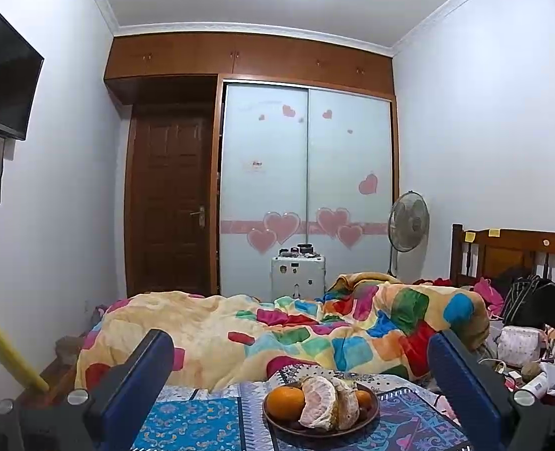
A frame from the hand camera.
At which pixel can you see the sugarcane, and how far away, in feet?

I can't see the sugarcane here.

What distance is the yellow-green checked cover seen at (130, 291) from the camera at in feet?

This photo doesn't show any yellow-green checked cover.

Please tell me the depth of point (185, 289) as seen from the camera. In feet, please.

approx. 9.3 feet

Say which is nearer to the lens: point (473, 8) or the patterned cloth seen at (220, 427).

the patterned cloth seen at (220, 427)

